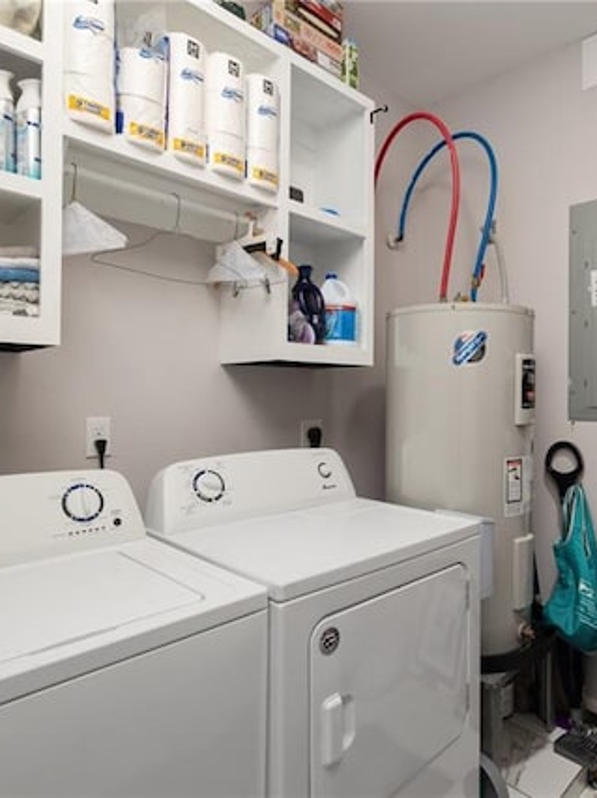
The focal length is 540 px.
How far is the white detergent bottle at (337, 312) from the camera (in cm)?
185.6
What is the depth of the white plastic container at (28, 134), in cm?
115.0
